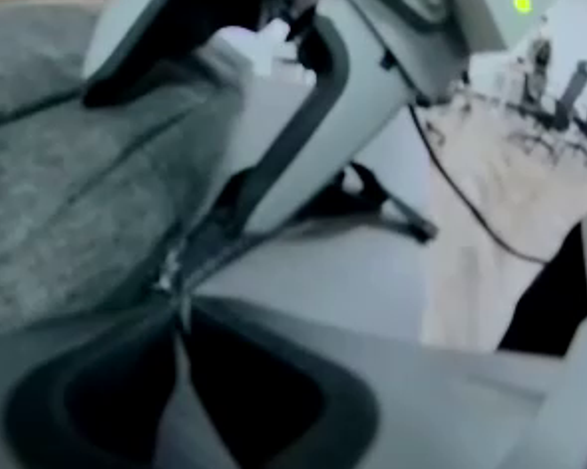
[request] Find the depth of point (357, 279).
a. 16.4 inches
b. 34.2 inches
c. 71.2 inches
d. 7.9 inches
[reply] d.
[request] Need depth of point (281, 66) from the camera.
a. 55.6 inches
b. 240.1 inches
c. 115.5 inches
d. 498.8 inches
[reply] a.
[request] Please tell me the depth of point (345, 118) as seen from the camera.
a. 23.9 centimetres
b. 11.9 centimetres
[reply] b.
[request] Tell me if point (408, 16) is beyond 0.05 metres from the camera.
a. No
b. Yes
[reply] b.
